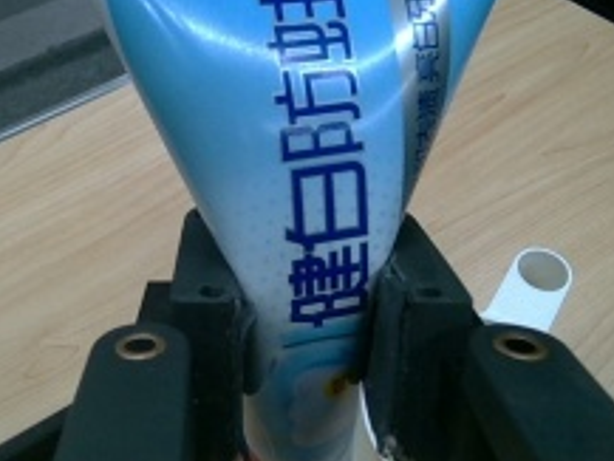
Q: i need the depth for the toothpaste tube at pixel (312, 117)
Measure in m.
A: 0.078 metres
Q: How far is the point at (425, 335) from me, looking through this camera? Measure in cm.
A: 8.1 centimetres
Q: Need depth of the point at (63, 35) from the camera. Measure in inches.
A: 60.6 inches
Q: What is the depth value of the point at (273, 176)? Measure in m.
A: 0.080 metres
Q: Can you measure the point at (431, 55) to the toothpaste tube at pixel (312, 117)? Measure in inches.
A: 0.7 inches
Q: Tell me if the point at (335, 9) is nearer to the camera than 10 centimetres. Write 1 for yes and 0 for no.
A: 1
